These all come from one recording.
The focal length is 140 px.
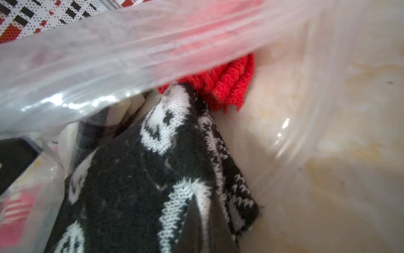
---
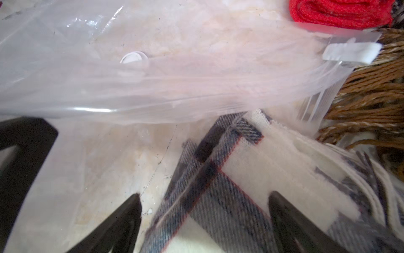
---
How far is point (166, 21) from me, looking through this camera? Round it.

It's roughly 27 centimeters from the lens.

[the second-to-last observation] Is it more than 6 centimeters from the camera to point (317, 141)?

Yes

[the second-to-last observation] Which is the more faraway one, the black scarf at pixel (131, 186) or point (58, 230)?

That would be point (58, 230).

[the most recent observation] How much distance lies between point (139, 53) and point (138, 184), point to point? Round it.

They're about 21 centimeters apart.

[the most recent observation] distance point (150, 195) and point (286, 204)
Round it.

Around 17 centimeters.

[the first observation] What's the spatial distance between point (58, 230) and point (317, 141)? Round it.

Around 24 centimeters, point to point.

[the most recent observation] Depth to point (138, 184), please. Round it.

19 centimeters.

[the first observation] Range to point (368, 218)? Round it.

Looks like 8 centimeters.

